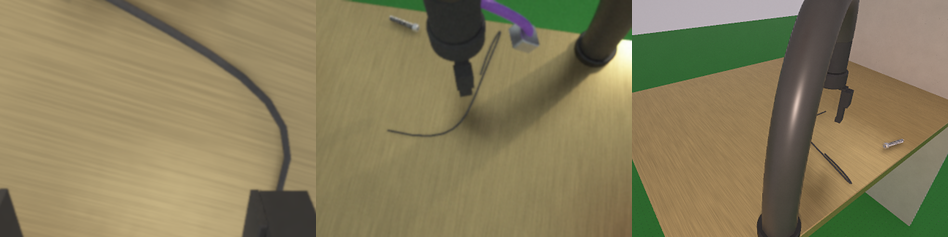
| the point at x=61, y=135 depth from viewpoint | 0.226 metres |
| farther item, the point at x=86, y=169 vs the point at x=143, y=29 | the point at x=86, y=169 |
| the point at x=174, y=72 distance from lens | 0.204 metres |
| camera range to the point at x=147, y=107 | 0.216 metres |
